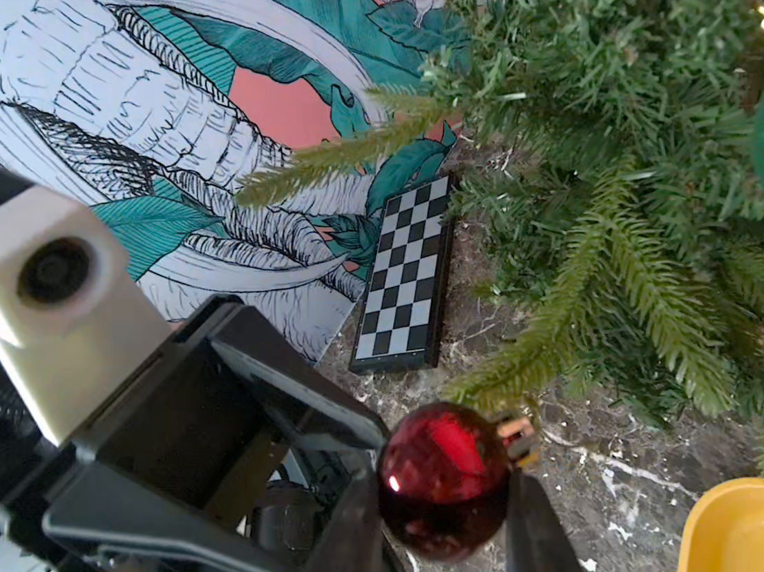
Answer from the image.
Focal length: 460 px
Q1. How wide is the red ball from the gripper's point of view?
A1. ~2.5 centimeters.

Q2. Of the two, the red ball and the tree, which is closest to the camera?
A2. The red ball.

